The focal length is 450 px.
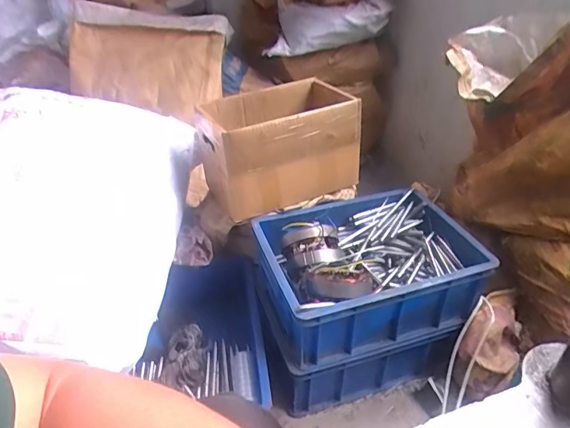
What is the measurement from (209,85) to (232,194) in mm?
678

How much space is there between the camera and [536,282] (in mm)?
861

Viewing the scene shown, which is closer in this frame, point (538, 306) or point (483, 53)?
point (538, 306)

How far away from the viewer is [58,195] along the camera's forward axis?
2.750ft

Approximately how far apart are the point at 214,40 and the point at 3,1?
2.134ft

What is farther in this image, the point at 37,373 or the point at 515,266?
the point at 515,266

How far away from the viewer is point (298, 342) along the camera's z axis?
0.774 meters

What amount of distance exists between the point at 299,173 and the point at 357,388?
0.459 m

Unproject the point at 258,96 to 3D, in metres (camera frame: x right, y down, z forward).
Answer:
(-0.063, -0.277, 1.063)

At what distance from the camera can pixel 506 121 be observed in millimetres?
1008

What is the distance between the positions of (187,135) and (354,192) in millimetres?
412

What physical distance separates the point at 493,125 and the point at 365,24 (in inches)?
23.49

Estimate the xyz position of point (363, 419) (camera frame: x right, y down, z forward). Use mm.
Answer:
(157, 410, 899)

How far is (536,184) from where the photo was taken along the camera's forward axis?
923 mm

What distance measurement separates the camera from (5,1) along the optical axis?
4.480ft

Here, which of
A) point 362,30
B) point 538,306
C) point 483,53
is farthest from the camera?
point 362,30

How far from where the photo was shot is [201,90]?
1.482 metres

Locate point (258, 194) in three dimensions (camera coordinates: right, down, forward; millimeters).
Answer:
(-57, -41, 971)

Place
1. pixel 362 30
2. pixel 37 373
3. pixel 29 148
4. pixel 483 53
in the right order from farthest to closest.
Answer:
1. pixel 362 30
2. pixel 483 53
3. pixel 29 148
4. pixel 37 373

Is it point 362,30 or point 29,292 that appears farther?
point 362,30

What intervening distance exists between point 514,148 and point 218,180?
0.626m

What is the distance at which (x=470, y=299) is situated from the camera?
34.69 inches

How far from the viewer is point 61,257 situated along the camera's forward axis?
0.896 meters
